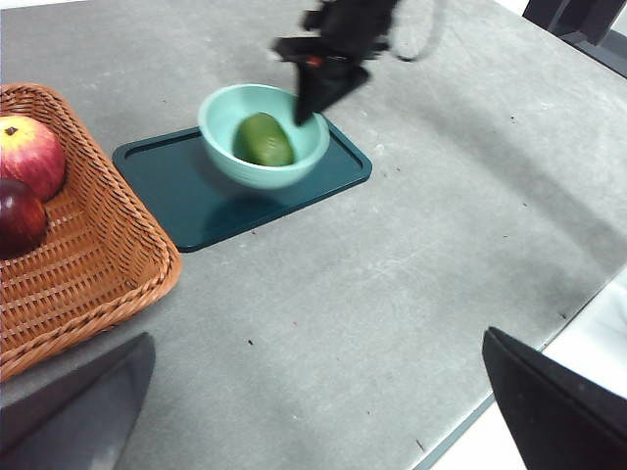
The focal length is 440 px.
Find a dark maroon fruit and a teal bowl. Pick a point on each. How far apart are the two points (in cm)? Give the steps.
Dark maroon fruit: at (17, 217), depth ≈ 35.3 cm
Teal bowl: at (219, 108), depth ≈ 46.1 cm
Gap across the image ≈ 18.0 cm
Depth gap = 46.1 − 35.3 = 10.8 cm
Straight-line distance = √(gap across the image² + depth gap²) = √(18.0² + 10.8²) = 21.0 cm
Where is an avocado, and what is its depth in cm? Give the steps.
Position in the image: (263, 140)
Opposite edges: (233, 140), (288, 140)
Size in pixels = 288 − 233 = 55 px
Physical size ≈ 5.8 cm
Distance from the camera = focal length × physical size / size in pixels = 440 × 5.8 / 55 = 46.4 cm
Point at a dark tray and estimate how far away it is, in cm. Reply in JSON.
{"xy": [167, 187], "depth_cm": 47.4}
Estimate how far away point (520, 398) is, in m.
0.101
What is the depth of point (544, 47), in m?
0.897
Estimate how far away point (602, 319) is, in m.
0.469
